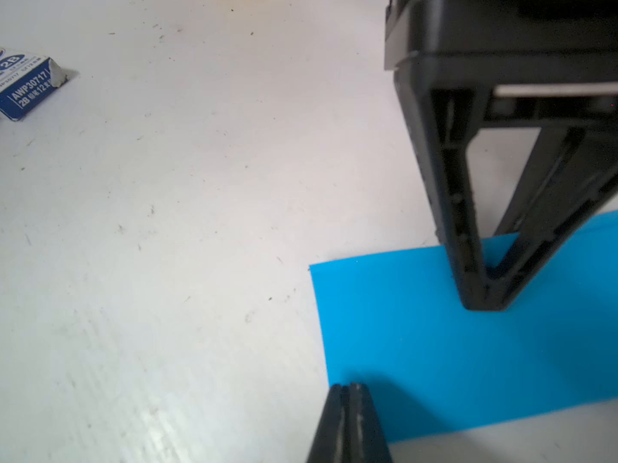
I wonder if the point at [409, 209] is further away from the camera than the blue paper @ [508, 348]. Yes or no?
Yes.
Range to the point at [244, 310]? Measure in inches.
4.8 inches.
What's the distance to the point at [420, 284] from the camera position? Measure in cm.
11.2 centimeters.
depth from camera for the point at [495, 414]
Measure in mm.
88 millimeters.
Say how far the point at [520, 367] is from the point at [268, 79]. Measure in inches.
7.7 inches.
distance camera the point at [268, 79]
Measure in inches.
7.6 inches.
